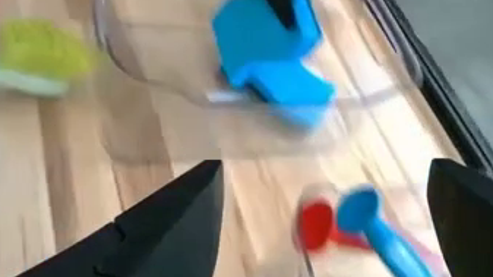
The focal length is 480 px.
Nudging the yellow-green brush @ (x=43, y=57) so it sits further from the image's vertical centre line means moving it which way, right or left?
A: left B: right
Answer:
A
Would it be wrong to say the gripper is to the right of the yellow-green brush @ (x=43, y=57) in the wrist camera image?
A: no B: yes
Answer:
A
